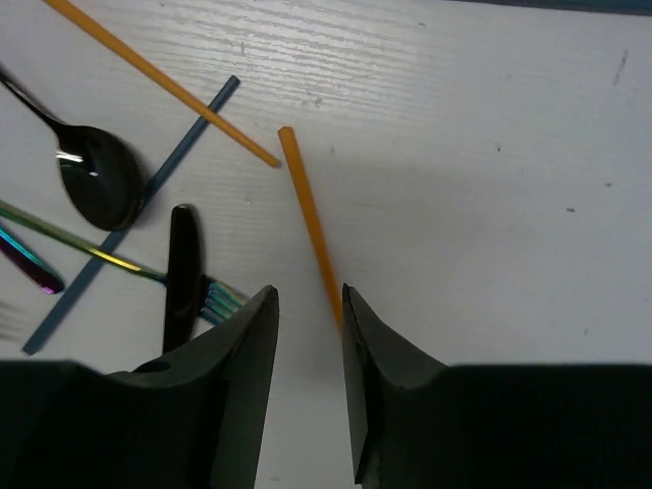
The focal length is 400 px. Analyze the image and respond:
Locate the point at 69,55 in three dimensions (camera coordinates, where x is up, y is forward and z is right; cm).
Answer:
(8.8, 17.7, -11.5)

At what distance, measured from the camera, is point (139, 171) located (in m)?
0.183

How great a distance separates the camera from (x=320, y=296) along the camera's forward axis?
0.710 feet

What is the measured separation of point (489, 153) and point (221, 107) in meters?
0.131

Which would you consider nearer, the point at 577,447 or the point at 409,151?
the point at 577,447

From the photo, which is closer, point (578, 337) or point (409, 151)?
point (409, 151)

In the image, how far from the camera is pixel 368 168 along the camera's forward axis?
0.196m

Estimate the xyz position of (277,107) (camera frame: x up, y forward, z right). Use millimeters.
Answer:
(67, 186, -23)

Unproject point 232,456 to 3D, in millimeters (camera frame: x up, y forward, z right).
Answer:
(-42, 80, -19)

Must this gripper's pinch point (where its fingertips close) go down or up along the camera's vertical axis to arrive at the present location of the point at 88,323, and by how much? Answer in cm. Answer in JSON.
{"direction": "down", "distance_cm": 2.4}

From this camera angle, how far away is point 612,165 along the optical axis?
0.652 ft

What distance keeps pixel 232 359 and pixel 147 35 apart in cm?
16.3

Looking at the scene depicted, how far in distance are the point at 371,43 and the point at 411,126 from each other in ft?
0.136

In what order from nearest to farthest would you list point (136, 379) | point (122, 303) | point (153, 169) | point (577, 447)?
point (577, 447)
point (136, 379)
point (153, 169)
point (122, 303)

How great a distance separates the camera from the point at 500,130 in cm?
19.2

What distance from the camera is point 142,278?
8.28 inches

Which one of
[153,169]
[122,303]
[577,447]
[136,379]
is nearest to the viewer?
[577,447]

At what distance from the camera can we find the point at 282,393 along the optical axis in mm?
235

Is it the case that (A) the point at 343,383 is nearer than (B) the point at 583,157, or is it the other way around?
(B) the point at 583,157

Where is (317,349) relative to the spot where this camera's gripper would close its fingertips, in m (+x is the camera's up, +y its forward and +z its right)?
(-0.040, 0.077, 0.001)

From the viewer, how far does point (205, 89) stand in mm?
183

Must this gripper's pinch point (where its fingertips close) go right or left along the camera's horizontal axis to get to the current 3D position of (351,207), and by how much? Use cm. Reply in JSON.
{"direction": "right", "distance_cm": 1.9}

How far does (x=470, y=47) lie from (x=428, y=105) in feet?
0.101

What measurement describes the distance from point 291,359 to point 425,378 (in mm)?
168

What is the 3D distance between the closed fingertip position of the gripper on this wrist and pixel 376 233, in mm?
70

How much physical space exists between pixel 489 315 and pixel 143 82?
21.3 cm

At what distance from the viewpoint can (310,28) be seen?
176 millimetres
